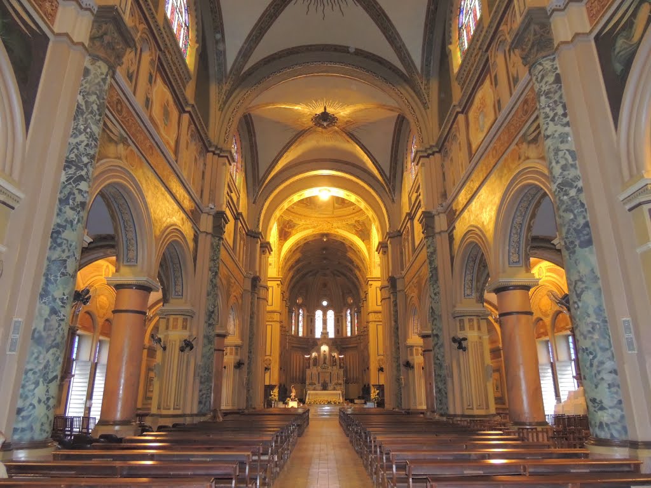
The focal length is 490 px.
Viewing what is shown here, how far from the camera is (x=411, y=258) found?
2055 centimetres

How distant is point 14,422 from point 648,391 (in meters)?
7.53

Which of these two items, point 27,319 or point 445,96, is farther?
point 445,96

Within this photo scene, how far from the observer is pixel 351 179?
87.8ft

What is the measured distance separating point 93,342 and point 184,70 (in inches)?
560

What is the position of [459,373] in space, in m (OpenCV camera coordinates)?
(3.74, 3.64, 13.69)

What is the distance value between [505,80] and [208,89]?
9.70 meters

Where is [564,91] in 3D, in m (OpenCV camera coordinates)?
(3.58, -2.29, 7.34)

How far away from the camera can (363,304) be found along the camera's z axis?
42312mm

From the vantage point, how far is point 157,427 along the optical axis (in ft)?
37.2

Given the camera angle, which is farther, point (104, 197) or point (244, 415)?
point (244, 415)

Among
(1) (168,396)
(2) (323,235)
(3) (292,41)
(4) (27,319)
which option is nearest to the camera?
(4) (27,319)

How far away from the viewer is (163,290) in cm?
1476

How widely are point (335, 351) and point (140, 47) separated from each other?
3901 cm

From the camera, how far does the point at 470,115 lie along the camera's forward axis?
13102 mm

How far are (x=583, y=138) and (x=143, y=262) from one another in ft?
28.9

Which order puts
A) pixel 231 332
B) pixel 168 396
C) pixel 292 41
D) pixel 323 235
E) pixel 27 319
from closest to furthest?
1. pixel 27 319
2. pixel 168 396
3. pixel 292 41
4. pixel 231 332
5. pixel 323 235

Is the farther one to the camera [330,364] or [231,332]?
[330,364]

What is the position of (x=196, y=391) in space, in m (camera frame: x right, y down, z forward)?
(-3.65, 4.16, 13.82)

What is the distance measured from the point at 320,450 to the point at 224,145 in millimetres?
9952

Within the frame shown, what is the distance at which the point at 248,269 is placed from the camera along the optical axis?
23875 millimetres

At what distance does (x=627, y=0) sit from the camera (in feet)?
21.0

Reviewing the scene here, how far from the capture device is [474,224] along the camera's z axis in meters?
12.2
